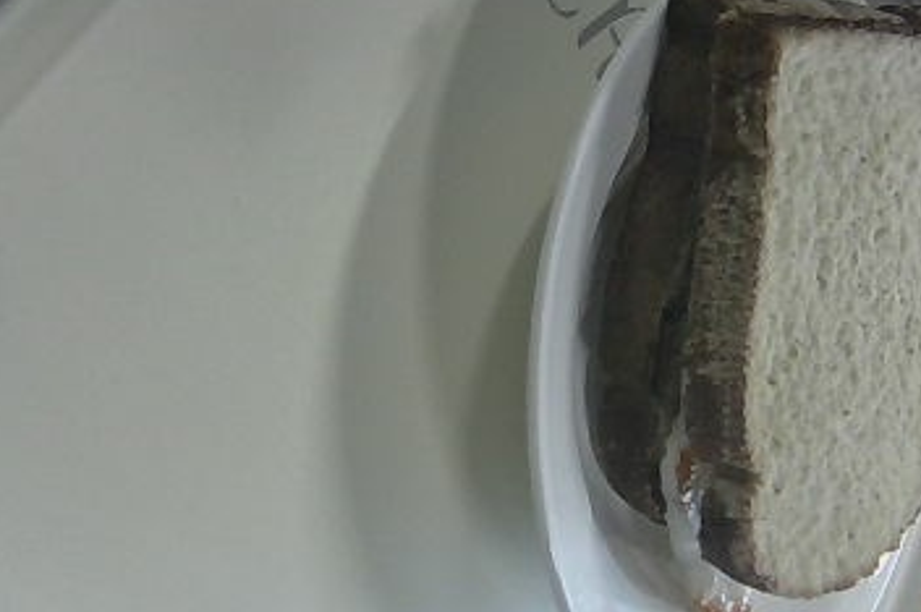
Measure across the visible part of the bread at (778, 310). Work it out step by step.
True size ~ 13.5 cm
Endpoints: (737, 580), (825, 6)
Size in the image = sqrt((825 - 737)**2 + (580 - 6)**2) = 581 px
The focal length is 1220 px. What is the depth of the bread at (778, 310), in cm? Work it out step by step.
Depth = focal length * true size / size in the image = 1220 * 13.5 / 581 = 28.3 cm
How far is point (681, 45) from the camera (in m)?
0.274
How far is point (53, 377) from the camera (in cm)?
19.4
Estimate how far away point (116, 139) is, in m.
0.201
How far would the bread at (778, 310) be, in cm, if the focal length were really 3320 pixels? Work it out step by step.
Depth = focal length * true size / size in the image = 3320 * 13.5 / 581 = 77.1 cm
